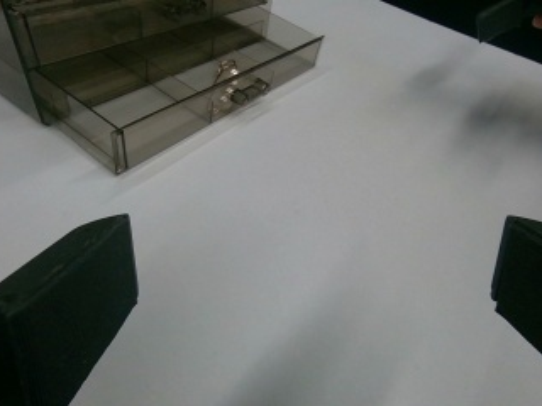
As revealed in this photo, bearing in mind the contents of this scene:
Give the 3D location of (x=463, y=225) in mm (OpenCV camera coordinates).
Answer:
(128, 15, 240)

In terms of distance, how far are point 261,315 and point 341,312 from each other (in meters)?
0.04

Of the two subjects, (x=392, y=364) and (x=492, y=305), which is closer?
(x=392, y=364)

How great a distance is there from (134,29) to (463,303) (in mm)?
267

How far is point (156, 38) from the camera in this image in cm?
27.8

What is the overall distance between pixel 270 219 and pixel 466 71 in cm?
34.1

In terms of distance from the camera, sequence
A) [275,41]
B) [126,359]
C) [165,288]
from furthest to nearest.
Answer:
[275,41] > [165,288] > [126,359]

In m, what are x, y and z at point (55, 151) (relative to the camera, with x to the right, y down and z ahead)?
(-0.129, -0.031, 0.222)

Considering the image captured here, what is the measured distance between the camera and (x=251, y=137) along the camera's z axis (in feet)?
0.87

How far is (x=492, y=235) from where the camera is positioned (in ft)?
0.78

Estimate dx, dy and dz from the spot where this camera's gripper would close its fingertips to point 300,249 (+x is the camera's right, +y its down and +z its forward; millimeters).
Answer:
(4, 18, 91)

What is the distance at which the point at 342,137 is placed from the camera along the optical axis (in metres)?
0.28

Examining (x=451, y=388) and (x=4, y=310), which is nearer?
(x=4, y=310)

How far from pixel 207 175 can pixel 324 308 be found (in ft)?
0.35

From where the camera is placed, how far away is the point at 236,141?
0.850ft

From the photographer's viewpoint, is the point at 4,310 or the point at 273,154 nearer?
the point at 4,310

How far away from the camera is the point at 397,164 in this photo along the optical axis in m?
0.27

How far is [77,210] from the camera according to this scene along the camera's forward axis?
0.20 meters

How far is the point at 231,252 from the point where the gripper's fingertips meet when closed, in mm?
90

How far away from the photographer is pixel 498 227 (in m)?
0.24

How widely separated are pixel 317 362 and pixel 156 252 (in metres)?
0.09

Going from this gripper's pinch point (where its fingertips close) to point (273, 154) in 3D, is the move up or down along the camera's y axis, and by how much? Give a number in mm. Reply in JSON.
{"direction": "up", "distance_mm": 41}

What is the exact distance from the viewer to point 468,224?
24.1 centimetres

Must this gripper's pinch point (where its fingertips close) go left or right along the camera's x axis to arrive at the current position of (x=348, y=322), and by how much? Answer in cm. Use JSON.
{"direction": "right", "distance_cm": 2.5}

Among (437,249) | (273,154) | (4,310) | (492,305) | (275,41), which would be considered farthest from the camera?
(275,41)

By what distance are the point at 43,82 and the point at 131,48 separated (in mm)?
69

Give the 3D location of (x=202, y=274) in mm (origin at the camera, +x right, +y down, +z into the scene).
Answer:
(-34, 36, 183)
